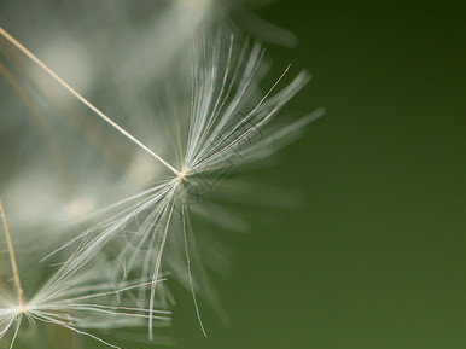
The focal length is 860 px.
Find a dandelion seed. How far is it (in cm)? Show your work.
Pixel: (202, 160)
Opposite edges: (127, 273), (262, 51)
Apparent size = √((262 − 127)² + (273 − 51)²) = 260 px
Real size ≈ 1.0 cm
Distance = focal length × real size ÷ apparent size = 860 × 1.0 ÷ 260 = 3.3 cm
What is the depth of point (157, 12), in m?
0.04
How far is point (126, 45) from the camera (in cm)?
4.0
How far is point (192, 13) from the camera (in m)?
0.04
